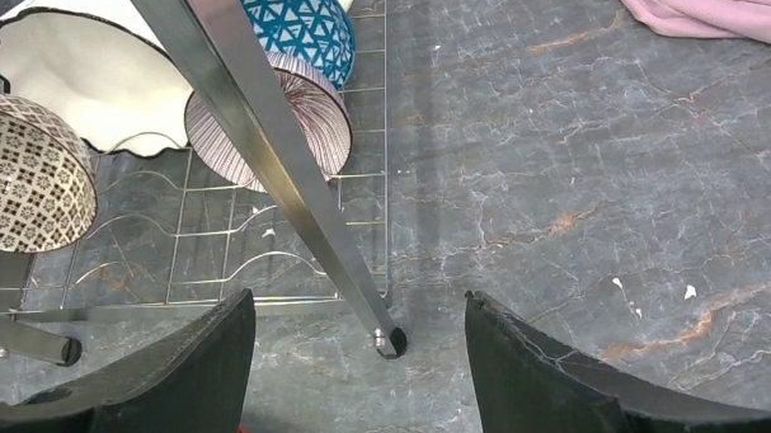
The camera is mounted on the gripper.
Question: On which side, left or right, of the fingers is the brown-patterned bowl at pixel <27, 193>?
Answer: Left!

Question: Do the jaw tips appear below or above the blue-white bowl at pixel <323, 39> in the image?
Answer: The jaw tips appear below the blue-white bowl at pixel <323, 39> in the image.

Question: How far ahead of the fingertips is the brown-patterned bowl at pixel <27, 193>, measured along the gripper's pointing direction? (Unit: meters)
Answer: 0.157 meters or so.

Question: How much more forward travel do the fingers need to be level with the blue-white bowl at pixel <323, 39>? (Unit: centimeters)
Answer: Approximately 28.4 centimeters.

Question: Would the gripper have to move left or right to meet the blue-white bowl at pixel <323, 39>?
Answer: The answer is left.

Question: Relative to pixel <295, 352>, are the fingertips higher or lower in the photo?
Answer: The fingertips are higher in the photo.

